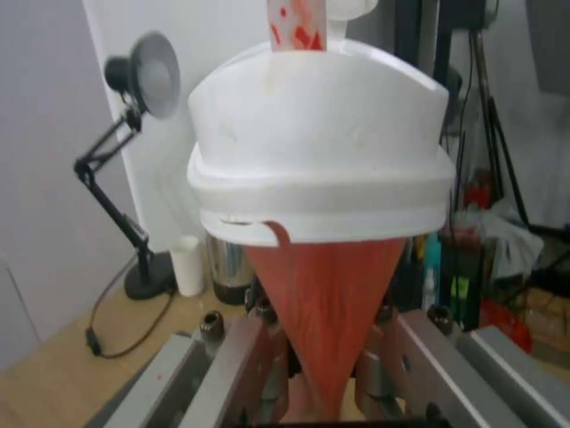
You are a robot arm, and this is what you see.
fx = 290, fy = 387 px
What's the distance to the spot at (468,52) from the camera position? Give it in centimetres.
It's roughly 204.3 cm from the lens.
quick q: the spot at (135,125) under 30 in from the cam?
yep
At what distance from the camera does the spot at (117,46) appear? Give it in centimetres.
It's roughly 85.9 cm from the lens.
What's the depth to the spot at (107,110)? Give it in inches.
I'd estimate 38.4 in.
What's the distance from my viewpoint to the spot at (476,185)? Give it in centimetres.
Depth: 216.9 cm.
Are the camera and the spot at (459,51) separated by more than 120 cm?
yep
